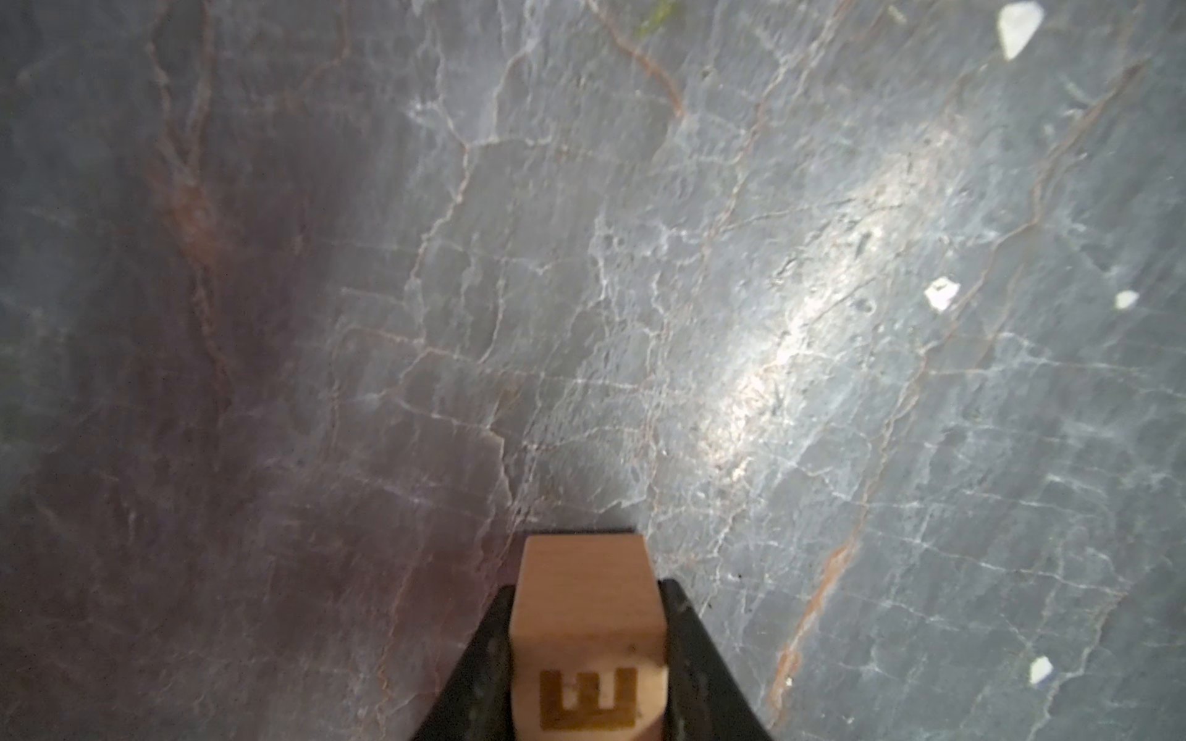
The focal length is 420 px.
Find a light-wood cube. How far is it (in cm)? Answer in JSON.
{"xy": [587, 615], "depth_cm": 8.1}
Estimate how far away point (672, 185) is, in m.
0.088
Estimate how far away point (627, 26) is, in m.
0.081
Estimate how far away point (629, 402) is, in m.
0.100
